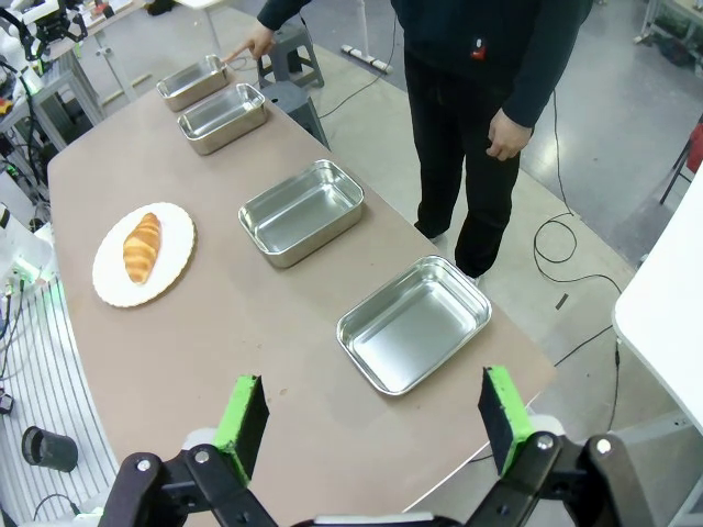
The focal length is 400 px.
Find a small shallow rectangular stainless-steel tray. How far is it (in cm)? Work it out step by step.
Pixel: (401, 334)
Edges: (386, 286), (444, 361)
Apparent size = sqrt((444 - 386)^2 + (361 - 286)^2) = 95 px
Actual size ≈ 13.1 cm
Distance from the camera = focal length * actual size / apparent size = 400 * 13.1 / 95 = 55.2 cm
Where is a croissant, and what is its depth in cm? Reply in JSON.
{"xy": [143, 244], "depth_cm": 62.9}
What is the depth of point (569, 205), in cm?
170.1
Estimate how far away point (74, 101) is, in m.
2.393
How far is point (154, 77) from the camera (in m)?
2.820
